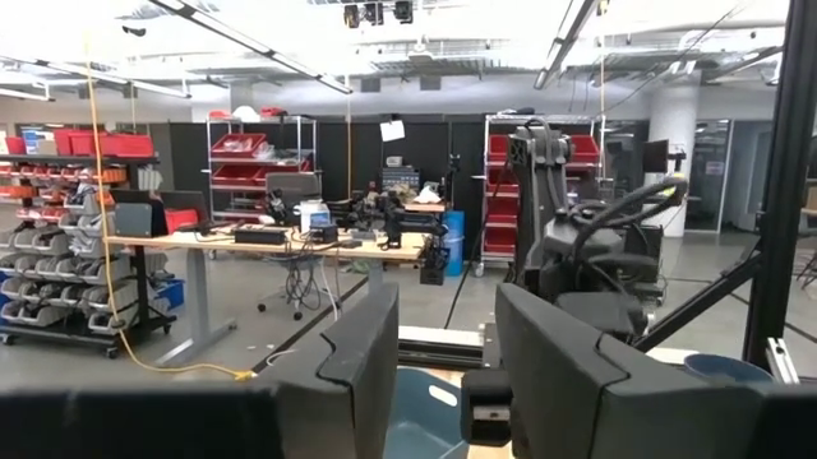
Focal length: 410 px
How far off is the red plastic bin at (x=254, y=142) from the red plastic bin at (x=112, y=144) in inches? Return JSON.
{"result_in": 97.2}

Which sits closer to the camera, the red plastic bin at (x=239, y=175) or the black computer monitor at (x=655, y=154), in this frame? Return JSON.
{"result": "black computer monitor"}

